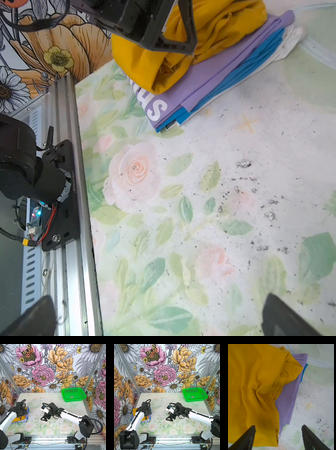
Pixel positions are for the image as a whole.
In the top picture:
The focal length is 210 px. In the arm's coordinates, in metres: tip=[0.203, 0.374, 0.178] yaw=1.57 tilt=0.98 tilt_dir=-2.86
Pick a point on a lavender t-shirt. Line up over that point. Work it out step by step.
Lavender t-shirt: pixel (205, 78)
Spot straight below the gripper: (214, 299)
Offset right in the image: about 0.027 m (measured in the arm's xy plane; from this camera angle, the point appears left of the landing spot)
Offset up in the image: about 0.263 m
Image right, in the arm's axes = (cos(yaw), sin(yaw)) = (cos(1.57), sin(1.57)) = (0.001, 1.000)
Image up, in the arm's axes = (-sin(yaw), cos(yaw)) = (-1.000, 0.001)
Move = offset right * image right + offset up * image up = 0.027 * (0.001, 1.000) + 0.263 * (-1.000, 0.001) = (-0.263, 0.027) m
Target = tip + move = (0.203, 0.374) + (-0.263, 0.027) = (-0.060, 0.401) m
Distance to move = sqrt((-0.263)^2 + 0.027^2) = 0.264 m
Lined up to begin with (within 0.02 m)? 0.264 >= 0.02, so no
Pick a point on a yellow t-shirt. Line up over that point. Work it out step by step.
Yellow t-shirt: pixel (221, 15)
Spot straight below the gripper: (214, 299)
Offset right in the image: about 0.062 m
Offset up in the image: about 0.325 m
Image right, in the arm's axes = (cos(yaw), sin(yaw)) = (cos(1.57), sin(1.57)) = (0.001, 1.000)
Image up, in the arm's axes = (-sin(yaw), cos(yaw)) = (-1.000, 0.001)
Move = offset right * image right + offset up * image up = 0.062 * (0.001, 1.000) + 0.325 * (-1.000, 0.001) = (-0.325, 0.062) m
Target = tip + move = (0.203, 0.374) + (-0.325, 0.062) = (-0.122, 0.436) m
Distance to move = sqrt((-0.325)^2 + 0.062^2) = 0.331 m
Lined up to begin with (within 0.02 m)? 0.331 >= 0.02, so no
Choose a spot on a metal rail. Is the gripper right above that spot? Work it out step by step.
Metal rail: pixel (86, 238)
Spot straight below the gripper: (214, 299)
Offset right in the image: about -0.186 m
Offset up in the image: about 0.080 m
Image right, in the arm's axes = (cos(yaw), sin(yaw)) = (cos(1.57), sin(1.57)) = (0.001, 1.000)
Image up, in the arm's axes = (-sin(yaw), cos(yaw)) = (-1.000, 0.001)
Move = offset right * image right + offset up * image up = -0.186 * (0.001, 1.000) + 0.080 * (-1.000, 0.001) = (-0.080, -0.186) m
Target = tip + move = (0.203, 0.374) + (-0.080, -0.186) = (0.123, 0.188) m
Distance to move = sqrt((-0.080)^2 + (-0.186)^2) = 0.202 m
Lined up (within 0.02 m)? 0.202 >= 0.02, so no
